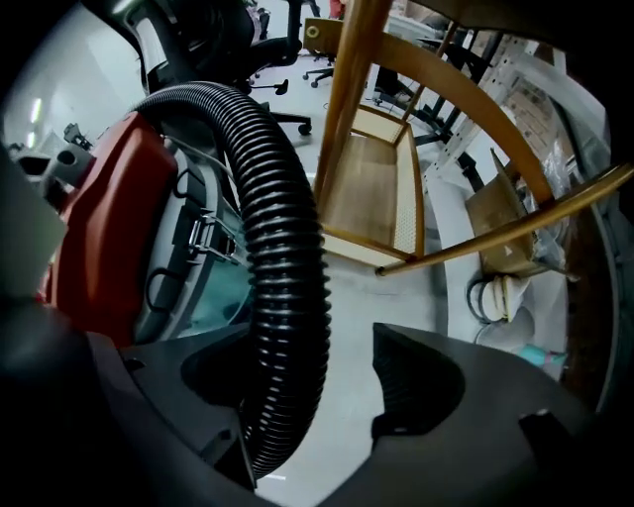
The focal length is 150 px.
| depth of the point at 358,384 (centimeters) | 36 |
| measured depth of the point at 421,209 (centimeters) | 35 |
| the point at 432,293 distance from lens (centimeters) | 44 |
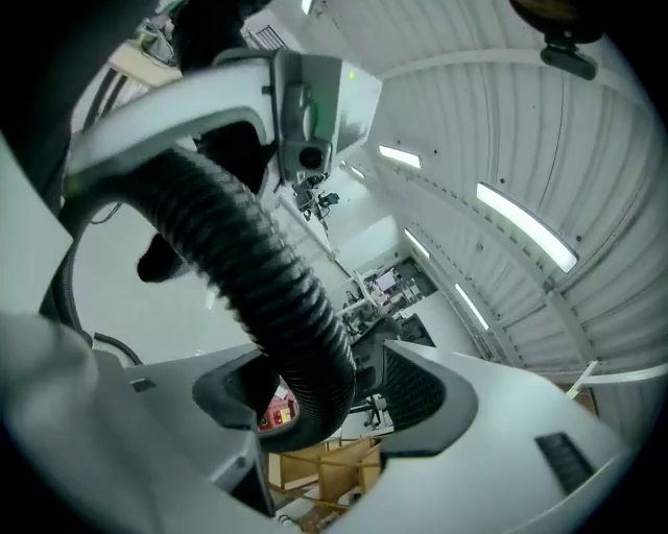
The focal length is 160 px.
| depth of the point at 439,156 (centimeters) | 189 |
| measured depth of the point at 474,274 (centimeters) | 273 |
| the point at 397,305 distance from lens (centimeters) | 263 |
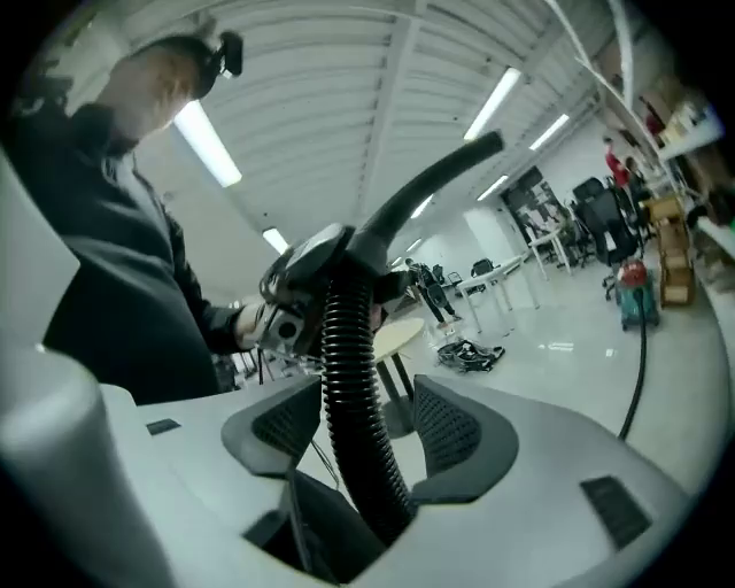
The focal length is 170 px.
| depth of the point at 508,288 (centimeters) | 328 |
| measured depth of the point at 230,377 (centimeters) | 214 |
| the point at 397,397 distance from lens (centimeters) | 113 |
